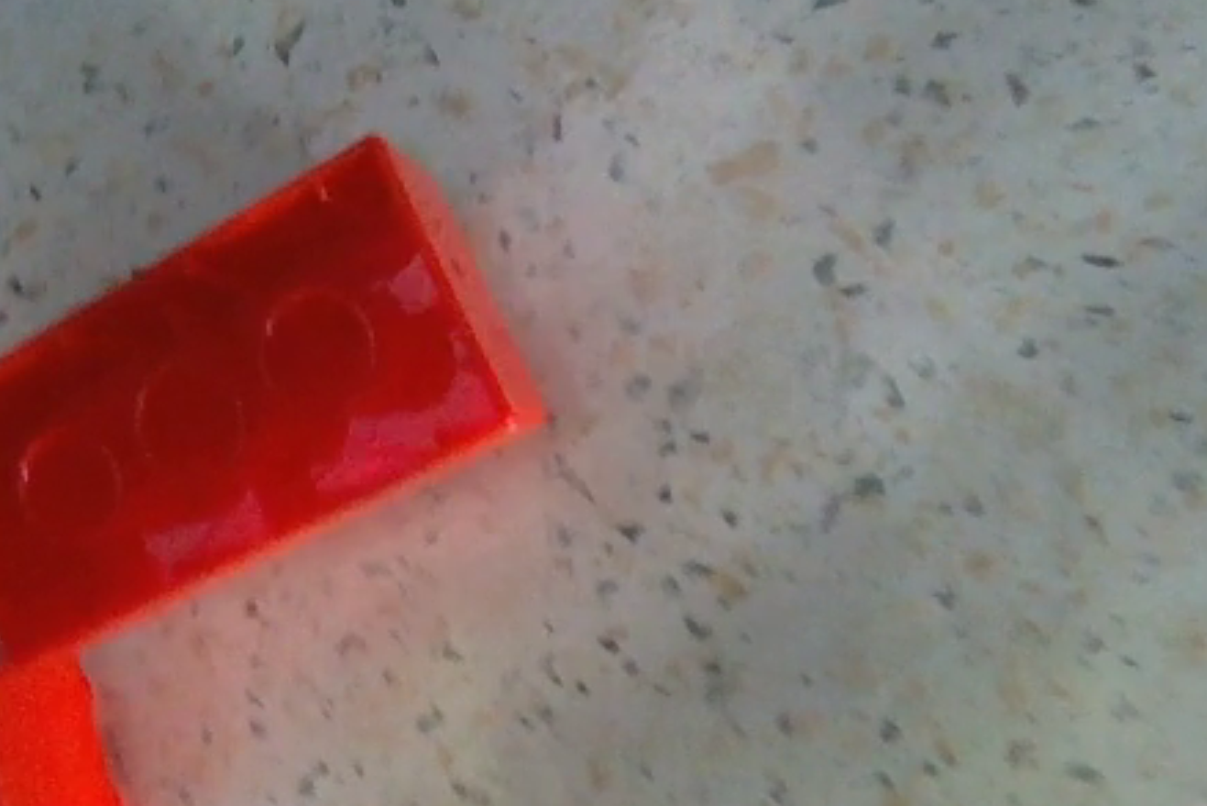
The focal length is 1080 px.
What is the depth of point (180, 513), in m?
0.11
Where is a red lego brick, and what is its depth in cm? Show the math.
Location: (314, 358)
Opposite edges: (147, 271), (280, 543)
Size in pixels = √((280 − 147)² + (543 − 271)²) = 303 px
Physical size ≈ 3.1 cm
Depth = focal length × physical size ÷ size in pixels = 1080 × 3.1 ÷ 303 = 11.0 cm
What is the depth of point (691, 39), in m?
0.12
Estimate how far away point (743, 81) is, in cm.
11.9
